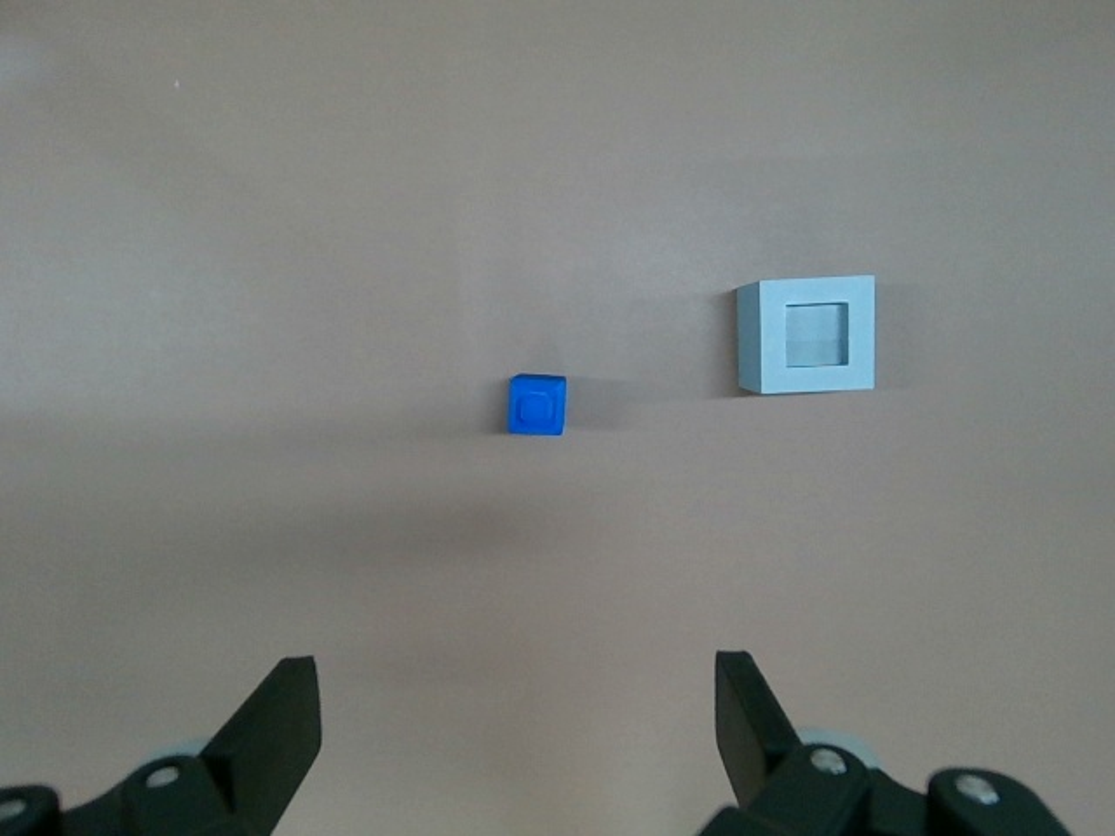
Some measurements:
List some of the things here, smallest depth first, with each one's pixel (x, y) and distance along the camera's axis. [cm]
- light blue square block: [795, 335]; 54.3 cm
- blue cube: [535, 401]; 54.8 cm

